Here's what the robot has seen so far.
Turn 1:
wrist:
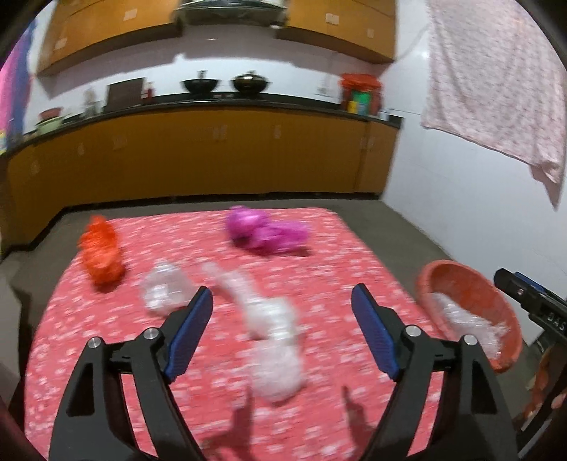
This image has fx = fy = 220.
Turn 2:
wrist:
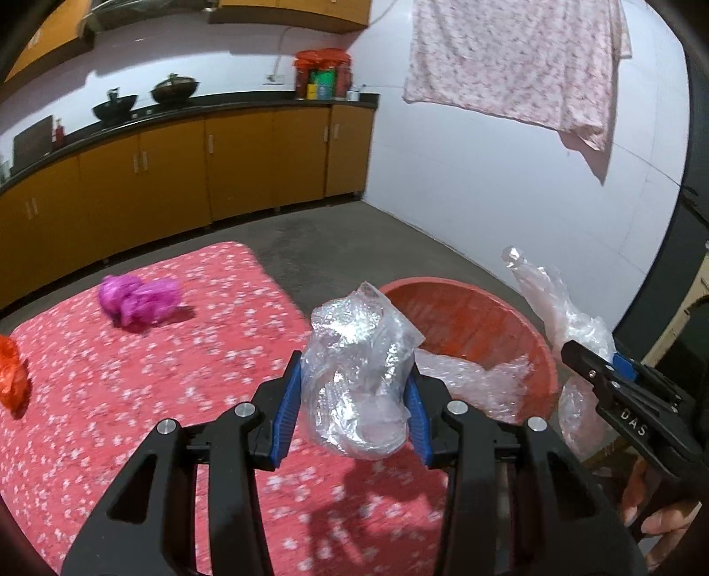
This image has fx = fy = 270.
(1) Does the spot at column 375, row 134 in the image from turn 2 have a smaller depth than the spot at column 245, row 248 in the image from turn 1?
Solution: No
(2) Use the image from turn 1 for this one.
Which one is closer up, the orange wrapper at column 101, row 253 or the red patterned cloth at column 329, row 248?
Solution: The orange wrapper
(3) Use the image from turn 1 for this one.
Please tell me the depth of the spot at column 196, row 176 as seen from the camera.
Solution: 1458 millimeters
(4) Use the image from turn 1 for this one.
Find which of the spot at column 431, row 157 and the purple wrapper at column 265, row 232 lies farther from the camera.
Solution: The spot at column 431, row 157
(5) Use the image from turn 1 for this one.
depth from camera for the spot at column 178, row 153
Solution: 1331 millimeters
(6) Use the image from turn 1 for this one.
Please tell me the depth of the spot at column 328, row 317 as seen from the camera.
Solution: 243 millimeters
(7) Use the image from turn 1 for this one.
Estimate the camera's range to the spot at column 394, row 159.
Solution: 1750 millimeters
